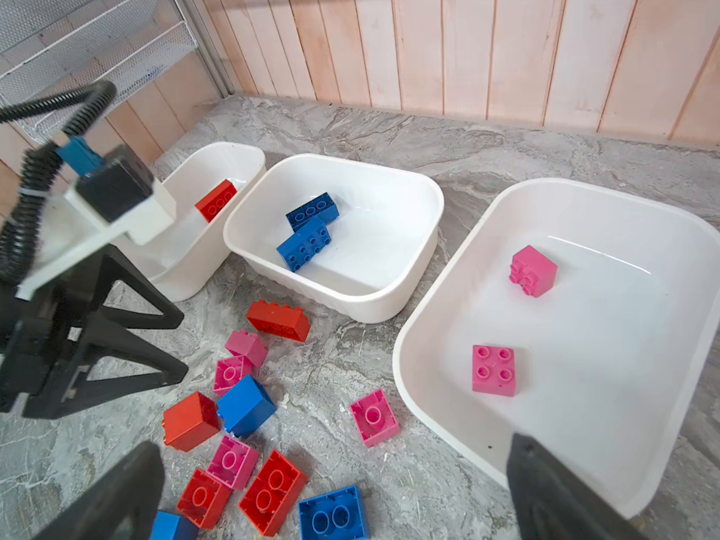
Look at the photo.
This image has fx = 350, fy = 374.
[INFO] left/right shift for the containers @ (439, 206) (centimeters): right 11.4
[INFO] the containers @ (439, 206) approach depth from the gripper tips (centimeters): 27.0
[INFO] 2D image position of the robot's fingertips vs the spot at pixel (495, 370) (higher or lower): lower
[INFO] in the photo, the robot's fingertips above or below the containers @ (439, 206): below
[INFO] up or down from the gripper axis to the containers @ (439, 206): down
